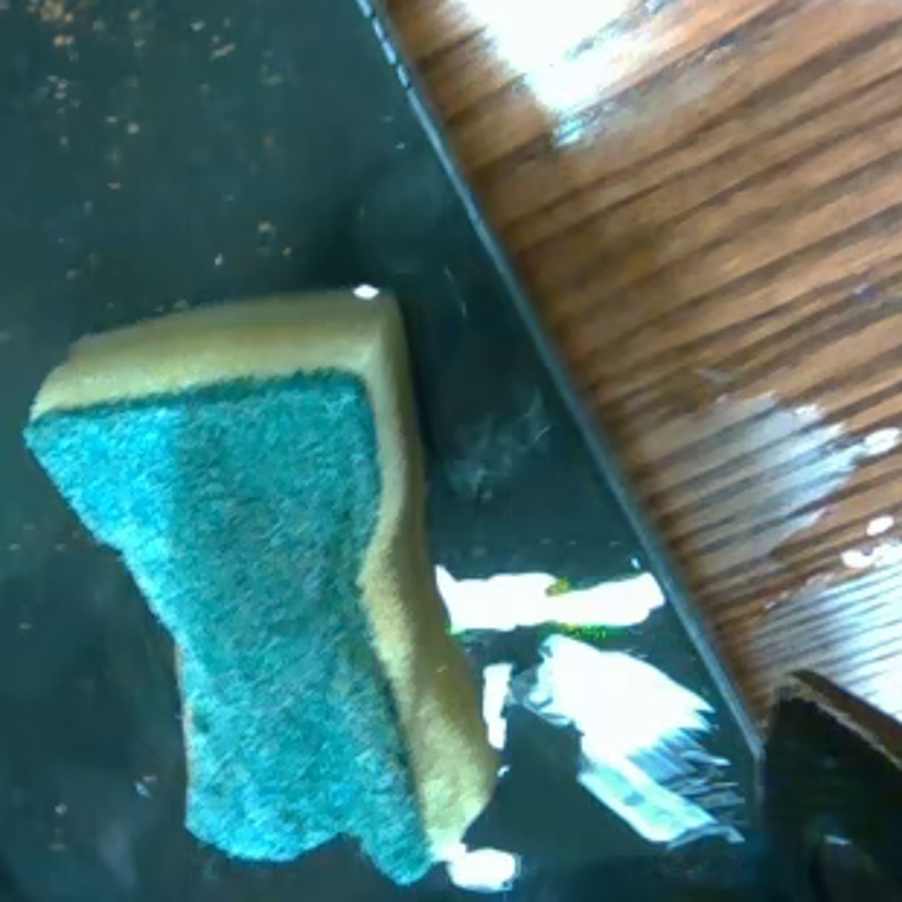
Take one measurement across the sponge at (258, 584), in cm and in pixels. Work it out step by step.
Physical span ≈ 9.1 cm
Endpoints: (198, 310), (315, 844)
Span in the image = sqrt((315 - 198)^2 + (844 - 310)^2) = 547 px
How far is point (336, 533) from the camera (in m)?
0.138
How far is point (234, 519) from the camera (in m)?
0.137
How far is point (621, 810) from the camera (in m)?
0.174
